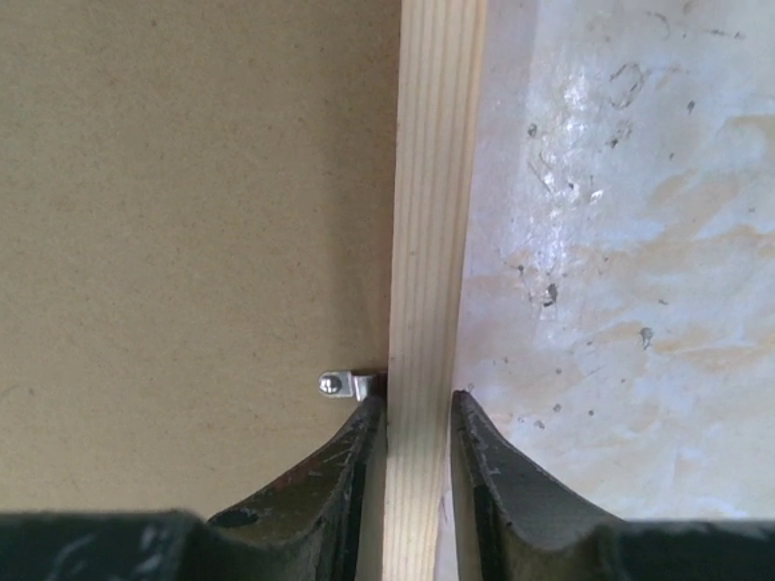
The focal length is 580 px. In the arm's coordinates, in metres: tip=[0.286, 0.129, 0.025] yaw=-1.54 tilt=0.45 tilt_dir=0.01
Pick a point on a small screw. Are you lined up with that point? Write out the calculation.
Small screw: at (327, 383)
Where the gripper would land: (420, 403)
Gap right in the image ≈ -0.025 m
Gap up in the image ≈ 0.000 m
Image right, in the arm's axes = (cos(yaw), sin(yaw)) = (cos(-1.54), sin(-1.54)) = (0.031, -1.000)
Image up, in the arm's axes = (-sin(yaw), cos(yaw)) = (1.000, 0.031)
Move = gap right · image right + gap up · image up = -0.025 · (0.031, -1.000) + 0.000 · (1.000, 0.031) = (-0.001, 0.025) m
Goal = tip + move = (0.286, 0.129) + (-0.001, 0.025) = (0.285, 0.154) m
Distance to move = √((-0.001)² + 0.025²) = 0.025 m
Lined up (within 0.02 m)? 0.025 ≥ 0.02, so no
